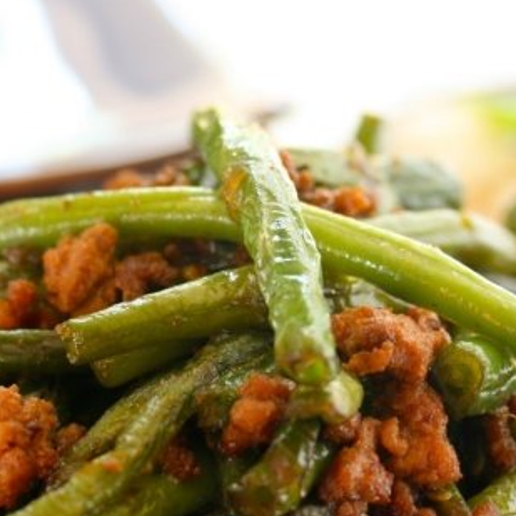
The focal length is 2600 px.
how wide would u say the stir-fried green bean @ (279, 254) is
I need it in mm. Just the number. 9
